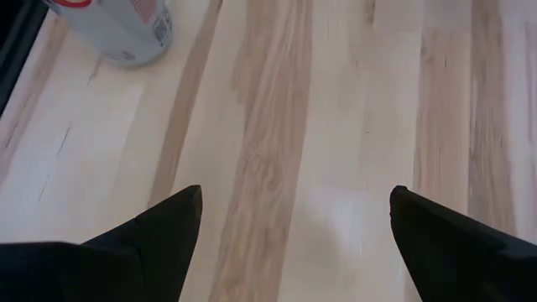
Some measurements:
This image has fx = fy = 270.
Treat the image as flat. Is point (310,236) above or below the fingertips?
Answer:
below
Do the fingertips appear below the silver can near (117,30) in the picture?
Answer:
yes
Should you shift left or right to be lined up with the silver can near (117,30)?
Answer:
left
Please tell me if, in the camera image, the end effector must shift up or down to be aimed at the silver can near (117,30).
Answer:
up
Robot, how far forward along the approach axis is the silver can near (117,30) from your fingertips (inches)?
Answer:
around 3.8 inches
